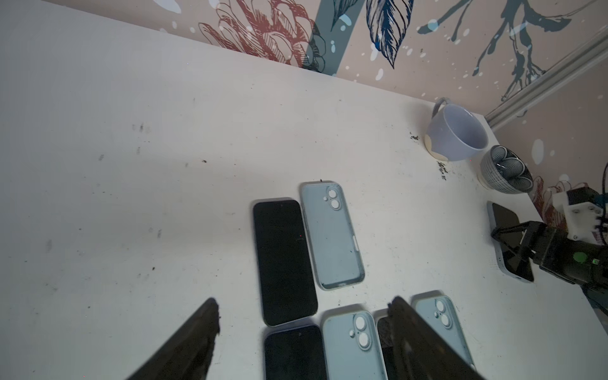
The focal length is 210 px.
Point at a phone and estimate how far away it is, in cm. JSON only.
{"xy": [283, 260], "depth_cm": 28.7}
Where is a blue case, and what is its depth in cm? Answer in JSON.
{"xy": [334, 247], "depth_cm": 32.4}
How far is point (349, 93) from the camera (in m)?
0.50
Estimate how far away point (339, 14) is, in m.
0.43
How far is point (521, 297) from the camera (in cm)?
40.1
